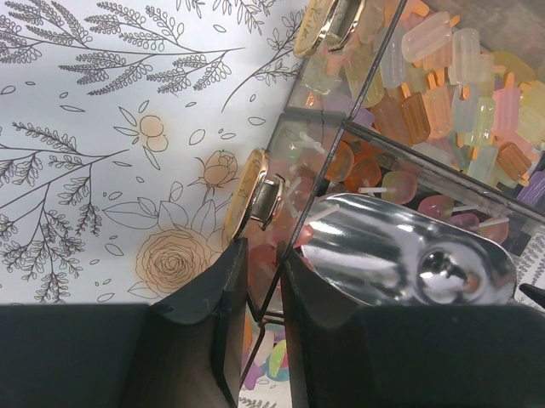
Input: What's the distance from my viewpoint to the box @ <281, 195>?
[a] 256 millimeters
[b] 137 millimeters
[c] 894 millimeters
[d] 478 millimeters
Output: [b]
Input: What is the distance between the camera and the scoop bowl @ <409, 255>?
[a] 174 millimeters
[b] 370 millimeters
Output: [a]
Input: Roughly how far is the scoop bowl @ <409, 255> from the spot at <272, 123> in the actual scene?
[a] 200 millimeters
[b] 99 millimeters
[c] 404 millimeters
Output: [b]
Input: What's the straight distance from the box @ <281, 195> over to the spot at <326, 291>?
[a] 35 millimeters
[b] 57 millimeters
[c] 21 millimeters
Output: [b]
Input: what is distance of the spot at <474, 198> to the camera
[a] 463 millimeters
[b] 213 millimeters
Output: [b]
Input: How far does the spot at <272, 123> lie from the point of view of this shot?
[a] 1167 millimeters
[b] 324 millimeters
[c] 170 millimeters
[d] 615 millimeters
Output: [c]
